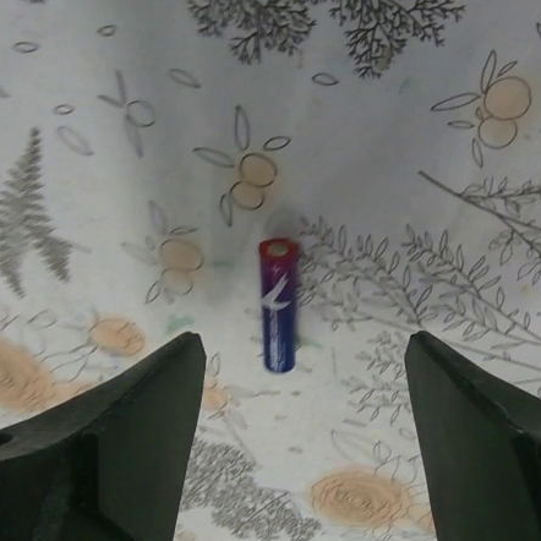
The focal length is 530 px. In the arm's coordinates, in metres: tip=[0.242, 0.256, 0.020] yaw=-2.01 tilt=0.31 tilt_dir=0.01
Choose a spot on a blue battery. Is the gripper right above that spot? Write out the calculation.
Blue battery: pixel (278, 251)
Where the gripper would land: (310, 314)
Error right in the image ≈ -0.008 m
Error up in the image ≈ 0.024 m
Image right, in the arm's axes = (cos(yaw), sin(yaw)) = (cos(-2.01), sin(-2.01)) = (-0.425, -0.905)
Image up, in the arm's axes = (-sin(yaw), cos(yaw)) = (0.905, -0.425)
Move = error right * image right + error up * image up = -0.008 * (-0.425, -0.905) + 0.024 * (0.905, -0.425) = (0.025, -0.003) m
Target = tip + move = (0.242, 0.256) + (0.025, -0.003) = (0.267, 0.253) m
Length of the move = sqrt(0.025^2 + (-0.003)^2) = 0.025 m
Lined up (within 0.02 m)? 0.025 >= 0.02, so no
